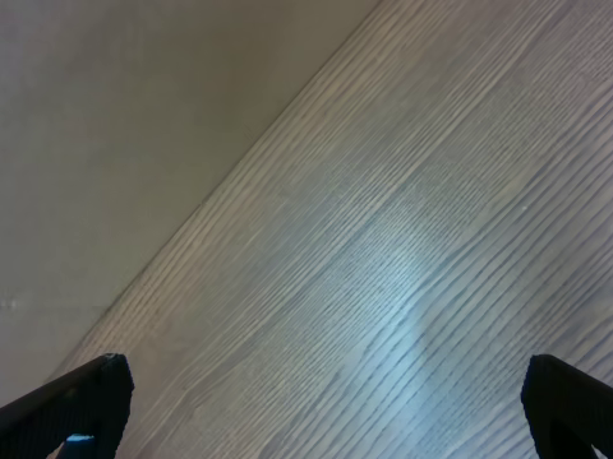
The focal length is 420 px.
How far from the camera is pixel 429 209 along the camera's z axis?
16.40 inches

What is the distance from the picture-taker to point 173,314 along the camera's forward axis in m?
0.500

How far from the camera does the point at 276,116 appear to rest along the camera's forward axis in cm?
49.6

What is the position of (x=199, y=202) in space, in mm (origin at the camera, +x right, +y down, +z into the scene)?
(-129, -34, 509)

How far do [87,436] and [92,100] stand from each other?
12.15 inches

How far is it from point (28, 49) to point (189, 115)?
0.149 m

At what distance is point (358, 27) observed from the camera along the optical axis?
482 mm

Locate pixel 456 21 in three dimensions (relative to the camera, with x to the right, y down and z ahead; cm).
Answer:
(16.3, -22.7, 44.1)

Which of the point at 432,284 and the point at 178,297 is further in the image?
the point at 178,297

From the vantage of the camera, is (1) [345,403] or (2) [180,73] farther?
(1) [345,403]

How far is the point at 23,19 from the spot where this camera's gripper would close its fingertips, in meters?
0.294

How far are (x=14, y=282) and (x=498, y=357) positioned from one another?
18.02 inches

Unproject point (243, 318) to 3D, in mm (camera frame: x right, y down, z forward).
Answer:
(-70, 99, 468)

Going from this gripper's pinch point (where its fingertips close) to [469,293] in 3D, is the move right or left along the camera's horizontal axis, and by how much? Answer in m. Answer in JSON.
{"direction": "right", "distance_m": 0.152}

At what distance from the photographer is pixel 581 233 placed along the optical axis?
1.197 feet

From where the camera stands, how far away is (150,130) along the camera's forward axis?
0.386 m

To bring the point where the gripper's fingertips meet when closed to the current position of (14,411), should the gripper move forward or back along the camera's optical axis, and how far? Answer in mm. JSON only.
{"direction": "back", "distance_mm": 27}

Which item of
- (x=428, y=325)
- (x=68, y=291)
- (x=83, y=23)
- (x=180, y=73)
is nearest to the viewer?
(x=83, y=23)

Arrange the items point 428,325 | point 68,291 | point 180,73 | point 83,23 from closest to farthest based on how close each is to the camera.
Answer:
point 83,23
point 180,73
point 428,325
point 68,291

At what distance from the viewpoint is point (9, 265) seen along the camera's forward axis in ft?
1.252

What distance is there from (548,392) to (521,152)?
36.7 cm

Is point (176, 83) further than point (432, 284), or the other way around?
point (432, 284)

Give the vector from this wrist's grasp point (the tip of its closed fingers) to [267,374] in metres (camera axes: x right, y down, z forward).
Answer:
(-0.044, 0.121, 0.351)

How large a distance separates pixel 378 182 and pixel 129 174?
9.85 inches

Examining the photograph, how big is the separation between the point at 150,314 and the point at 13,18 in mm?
346

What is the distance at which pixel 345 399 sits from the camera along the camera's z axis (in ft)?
1.356

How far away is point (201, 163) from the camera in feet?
1.526
